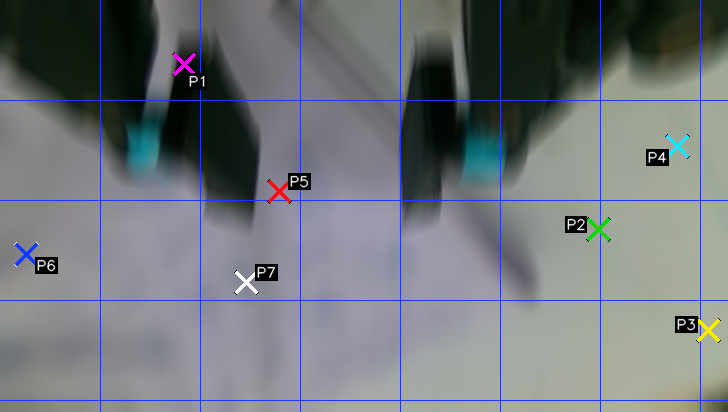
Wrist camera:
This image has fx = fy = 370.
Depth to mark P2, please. It's roughly 19.0 cm from the lens.
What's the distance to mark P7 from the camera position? 20.4 cm, roughly.
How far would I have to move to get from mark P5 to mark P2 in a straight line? Approximately 16.2 cm.
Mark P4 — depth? Mark P4 sits about 16.5 cm away.
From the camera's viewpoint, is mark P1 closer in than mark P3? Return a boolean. True
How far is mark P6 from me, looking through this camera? Looks like 18.9 cm.
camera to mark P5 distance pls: About 17.2 cm from the camera.
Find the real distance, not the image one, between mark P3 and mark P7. ~29.2 cm
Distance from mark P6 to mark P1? Around 18.5 cm, point to point.
